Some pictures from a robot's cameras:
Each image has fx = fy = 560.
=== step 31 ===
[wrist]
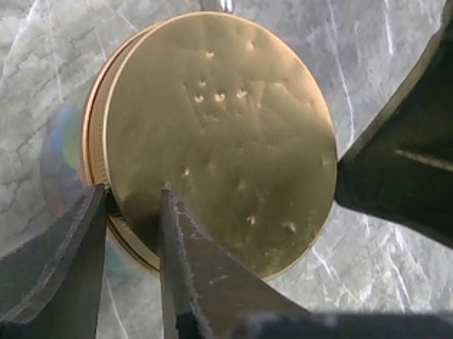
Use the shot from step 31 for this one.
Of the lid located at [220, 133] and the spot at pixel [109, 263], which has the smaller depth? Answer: the lid located at [220, 133]
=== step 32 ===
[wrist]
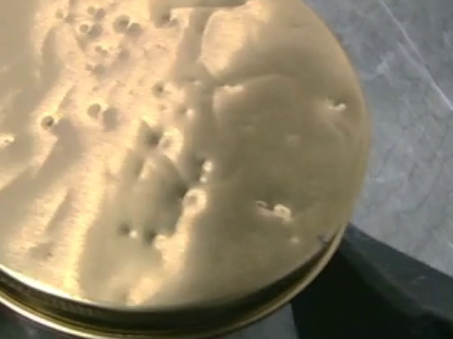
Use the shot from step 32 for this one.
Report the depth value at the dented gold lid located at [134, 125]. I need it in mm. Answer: 90 mm
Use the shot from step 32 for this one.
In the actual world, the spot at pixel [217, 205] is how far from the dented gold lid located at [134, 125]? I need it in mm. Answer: 19 mm
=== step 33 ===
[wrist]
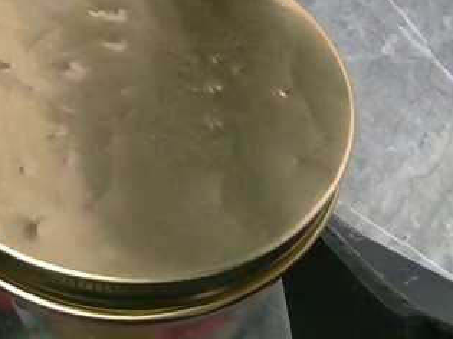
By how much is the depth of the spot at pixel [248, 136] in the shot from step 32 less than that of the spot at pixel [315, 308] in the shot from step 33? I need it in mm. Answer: 30 mm
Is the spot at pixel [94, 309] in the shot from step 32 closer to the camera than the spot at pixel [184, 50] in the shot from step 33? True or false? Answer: true
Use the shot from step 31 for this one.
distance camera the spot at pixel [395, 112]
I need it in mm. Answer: 159 mm
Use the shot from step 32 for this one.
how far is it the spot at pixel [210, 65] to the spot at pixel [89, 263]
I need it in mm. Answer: 40 mm
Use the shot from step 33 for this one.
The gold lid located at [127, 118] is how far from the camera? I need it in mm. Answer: 95 mm
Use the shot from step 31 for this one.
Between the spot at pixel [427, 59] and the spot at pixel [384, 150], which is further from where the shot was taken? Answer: the spot at pixel [384, 150]
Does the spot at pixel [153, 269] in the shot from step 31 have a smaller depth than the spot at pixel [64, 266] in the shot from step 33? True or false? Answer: false
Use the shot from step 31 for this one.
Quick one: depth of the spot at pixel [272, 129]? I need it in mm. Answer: 175 mm
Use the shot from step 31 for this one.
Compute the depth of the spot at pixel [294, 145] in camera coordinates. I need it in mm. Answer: 179 mm
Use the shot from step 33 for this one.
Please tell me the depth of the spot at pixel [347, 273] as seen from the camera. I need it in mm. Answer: 103 mm
